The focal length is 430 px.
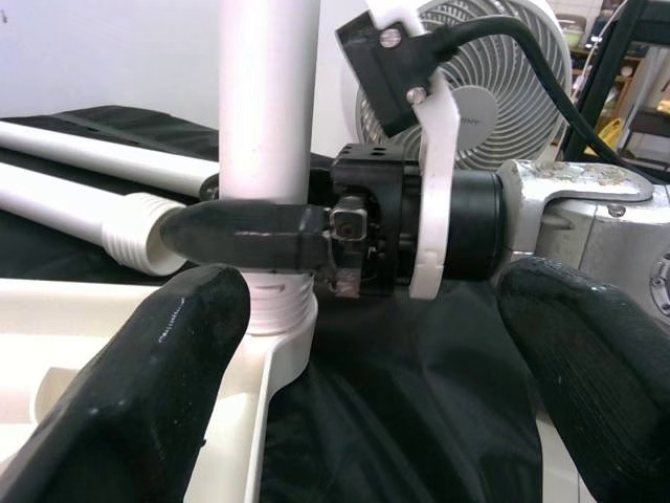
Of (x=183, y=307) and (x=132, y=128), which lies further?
(x=132, y=128)

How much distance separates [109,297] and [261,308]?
0.078 metres

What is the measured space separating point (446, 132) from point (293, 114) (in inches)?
2.24

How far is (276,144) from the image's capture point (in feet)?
0.529

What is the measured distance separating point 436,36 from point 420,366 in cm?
16.9

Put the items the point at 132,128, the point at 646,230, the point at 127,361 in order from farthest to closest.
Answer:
the point at 132,128, the point at 646,230, the point at 127,361

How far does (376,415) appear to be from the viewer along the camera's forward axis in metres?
0.208

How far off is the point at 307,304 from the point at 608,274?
12.7 centimetres

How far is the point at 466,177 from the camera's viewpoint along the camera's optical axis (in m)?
0.163

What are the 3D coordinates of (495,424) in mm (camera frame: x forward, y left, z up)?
(214, -79, -88)

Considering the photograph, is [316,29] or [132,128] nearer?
[316,29]

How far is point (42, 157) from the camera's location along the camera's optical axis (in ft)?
1.309

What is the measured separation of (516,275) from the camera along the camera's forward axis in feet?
0.303

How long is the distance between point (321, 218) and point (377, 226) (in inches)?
0.84

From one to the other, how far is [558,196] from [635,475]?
0.100 meters

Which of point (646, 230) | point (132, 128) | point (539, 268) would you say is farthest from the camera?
point (132, 128)

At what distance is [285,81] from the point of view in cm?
15.4

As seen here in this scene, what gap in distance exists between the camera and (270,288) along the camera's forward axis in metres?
0.183

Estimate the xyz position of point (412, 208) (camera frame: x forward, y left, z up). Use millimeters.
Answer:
(159, -28, 16)

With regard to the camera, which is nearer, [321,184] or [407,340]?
[321,184]

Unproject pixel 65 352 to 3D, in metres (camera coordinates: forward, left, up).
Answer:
(0.198, 0.128, -0.048)

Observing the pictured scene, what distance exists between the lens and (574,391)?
2.85 inches

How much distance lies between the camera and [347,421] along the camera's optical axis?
0.204 meters
